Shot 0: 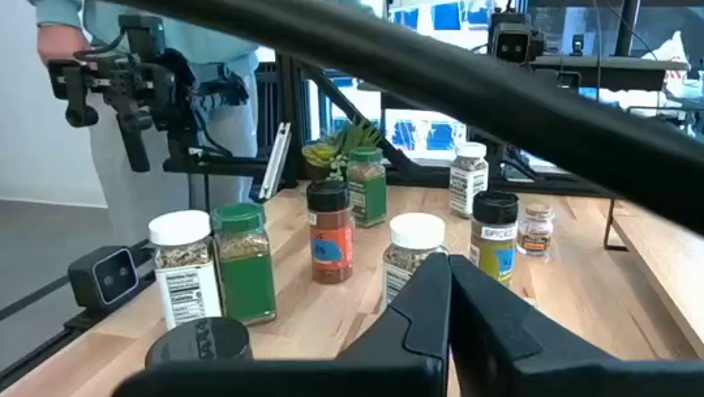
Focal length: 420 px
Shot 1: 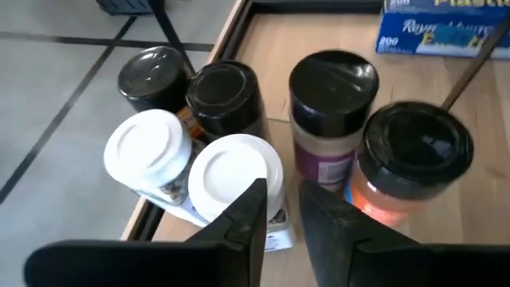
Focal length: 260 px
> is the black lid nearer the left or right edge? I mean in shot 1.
right
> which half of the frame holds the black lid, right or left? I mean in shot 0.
right
